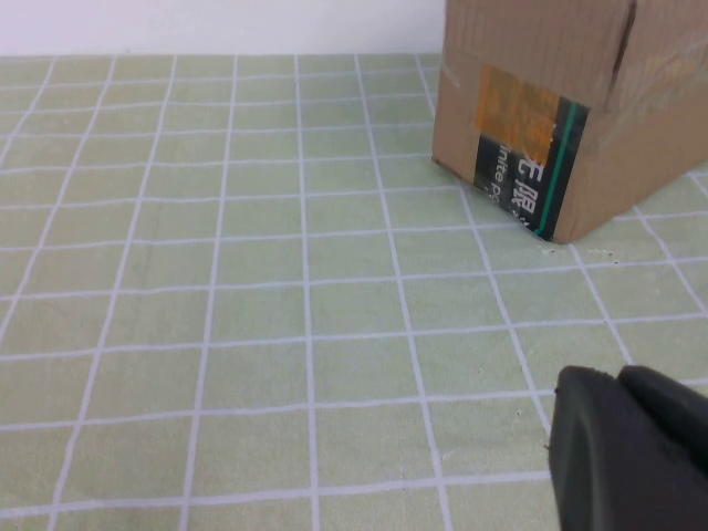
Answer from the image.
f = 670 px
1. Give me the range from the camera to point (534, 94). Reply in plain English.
From where the picture was taken, point (534, 94) is about 13.3 inches away.
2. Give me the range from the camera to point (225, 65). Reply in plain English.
From where the picture was taken, point (225, 65) is about 21.8 inches away.
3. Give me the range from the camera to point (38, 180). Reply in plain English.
From where the picture was taken, point (38, 180) is about 16.9 inches away.
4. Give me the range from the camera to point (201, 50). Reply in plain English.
From where the picture was taken, point (201, 50) is about 22.2 inches away.
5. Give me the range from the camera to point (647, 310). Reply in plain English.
From where the picture was taken, point (647, 310) is about 13.2 inches away.
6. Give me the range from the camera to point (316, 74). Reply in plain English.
From where the picture was taken, point (316, 74) is about 21.3 inches away.
